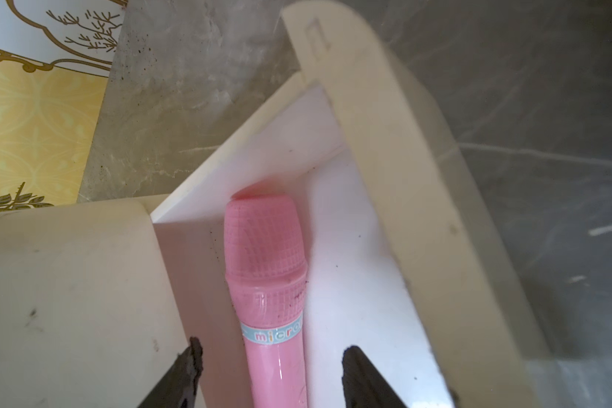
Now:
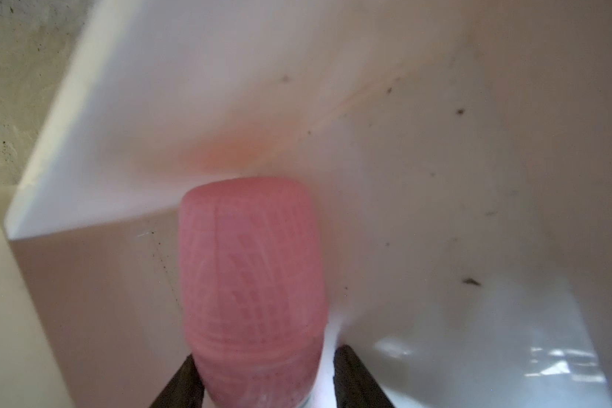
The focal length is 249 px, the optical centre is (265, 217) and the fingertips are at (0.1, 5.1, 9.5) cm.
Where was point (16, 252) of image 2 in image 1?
[155, 229]
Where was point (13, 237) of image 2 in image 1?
[154, 222]
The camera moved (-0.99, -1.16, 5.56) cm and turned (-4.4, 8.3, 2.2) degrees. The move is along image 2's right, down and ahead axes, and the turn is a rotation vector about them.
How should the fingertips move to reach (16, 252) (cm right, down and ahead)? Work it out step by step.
Same point in image 1: (155, 229)
Lens distortion: small
Without the rotation = (155, 229) rotated by (4.4, -8.3, -2.2) degrees = (109, 215)
Disparity in x = 109 - 16 = 93 px
Pixels from centre = 109 - 265 = -156 px
Depth = (focal length * move right - pixels from centre * move ahead) / disparity = (249 * (-0.99) - (-156) * 5.56) / 93 = (-246.51 - (-867.36)) / 93 = 620.85 / 93 = 6.7 cm
Right of the camera = (x - centre x) * depth / focal length = (16 - 265) * 6.7 / 249 = -6.7 cm
Down from the camera = (y - centre y) * depth / focal length = (252 - 217) * 6.7 / 249 = 0.9 cm
From the fingertips = (right, down, depth) - fingertips = (-6.7, 0.9, 6.7) - (0.1, 5.1, 9.5) = (-6.8, -4.2, -2.8) cm
Between the fingers? no
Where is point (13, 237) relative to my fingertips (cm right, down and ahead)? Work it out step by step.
Same point in image 1: (154, 222)
Lens distortion: small
Without the rotation = (154, 222) rotated by (4.4, -8.3, -2.2) degrees = (107, 208)
Disparity in x = 107 - 13 = 94 px
Pixels from centre = 107 - 265 = -158 px
Depth = (focal length * move right - pixels from centre * move ahead) / disparity = (249 * (-0.99) - (-158) * 5.56) / 94 = (-246.51 - (-878.48)) / 94 = 631.97 / 94 = 6.7 cm
Right of the camera = (x - centre x) * depth / focal length = (13 - 265) * 6.7 / 249 = -6.8 cm
Down from the camera = (y - centre y) * depth / focal length = (237 - 217) * 6.7 / 249 = 0.5 cm
From the fingertips = (right, down, depth) - fingertips = (-6.8, 0.5, 6.7) - (0.1, 5.1, 9.5) = (-6.9, -4.6, -2.8) cm
Between the fingers? no
